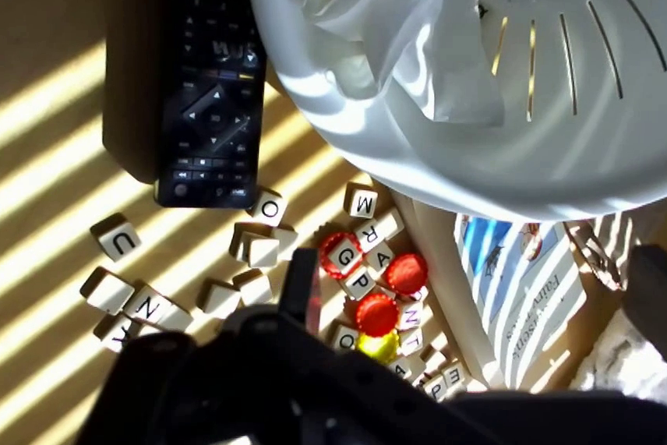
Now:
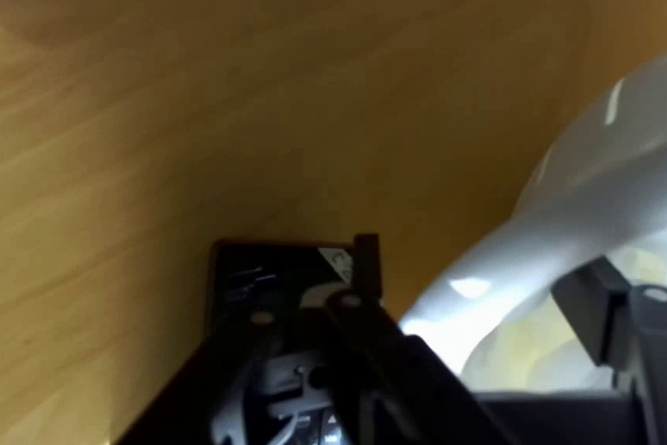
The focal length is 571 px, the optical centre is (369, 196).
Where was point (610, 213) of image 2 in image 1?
moved
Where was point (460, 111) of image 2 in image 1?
out of view
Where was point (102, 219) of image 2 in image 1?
out of view
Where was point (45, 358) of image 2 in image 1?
out of view
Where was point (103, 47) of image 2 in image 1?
out of view
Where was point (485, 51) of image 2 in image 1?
out of view
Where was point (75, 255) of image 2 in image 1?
out of view
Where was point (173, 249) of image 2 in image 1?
out of view
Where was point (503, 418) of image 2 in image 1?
on the gripper
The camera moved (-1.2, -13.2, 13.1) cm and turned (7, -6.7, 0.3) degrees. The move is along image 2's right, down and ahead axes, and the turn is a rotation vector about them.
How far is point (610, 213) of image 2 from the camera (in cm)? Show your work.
Match in image 1: it moved, so can't triangulate
Depth ≈ 12.2 cm
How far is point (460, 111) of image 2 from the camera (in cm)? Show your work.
Match in image 1: out of view, so can't triangulate
Depth ≈ 24.3 cm
